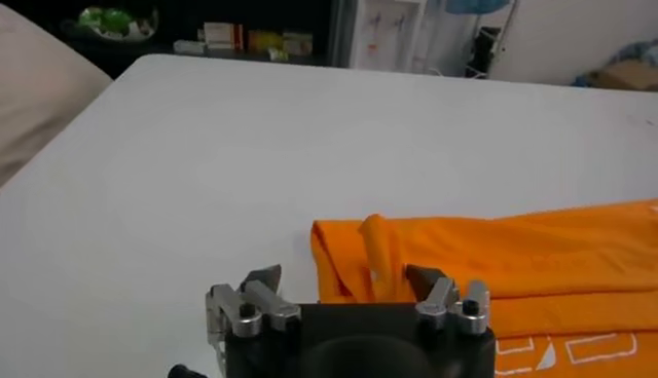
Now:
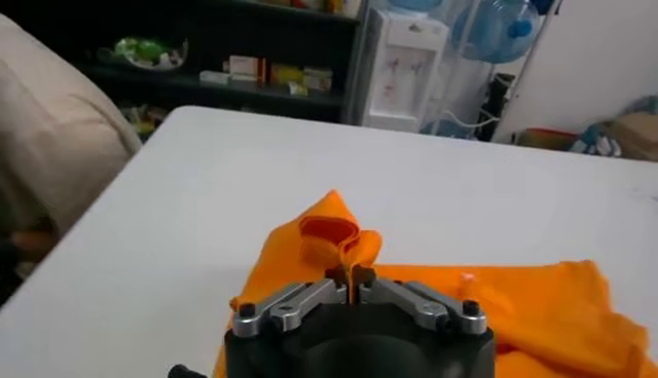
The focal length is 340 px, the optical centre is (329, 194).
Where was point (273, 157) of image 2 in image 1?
[249, 98]
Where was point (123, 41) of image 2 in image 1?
[87, 11]
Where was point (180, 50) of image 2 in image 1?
[150, 20]
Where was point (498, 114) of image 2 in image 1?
[484, 69]
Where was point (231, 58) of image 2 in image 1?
[206, 25]
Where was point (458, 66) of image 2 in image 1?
[441, 21]
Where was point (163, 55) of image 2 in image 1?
[132, 25]
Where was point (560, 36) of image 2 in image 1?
out of view
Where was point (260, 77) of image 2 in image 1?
[238, 44]
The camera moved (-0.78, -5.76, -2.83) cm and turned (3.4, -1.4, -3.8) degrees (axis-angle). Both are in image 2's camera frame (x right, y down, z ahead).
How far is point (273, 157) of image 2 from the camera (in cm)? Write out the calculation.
Match in image 1: (249, 98)
Lens distortion: small
Without the rotation = (249, 98) rotated by (-3.4, 1.4, 3.8) degrees = (265, 115)
Shift in y = 115 - 157 = -42 px
Pixels from centre = 115 - 194 = -79 px
Depth = (focal length · move down - pixels from centre · move ahead) / shift = (340 · (-5.76) - (-79) · (-2.83)) / (-42) = (-1958.4 - 223.57) / (-42) = -2181.97 / (-42) = 52.0 cm
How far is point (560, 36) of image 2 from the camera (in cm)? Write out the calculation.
Match in image 1: out of view, so can't triangulate
Depth ≈ 176.6 cm
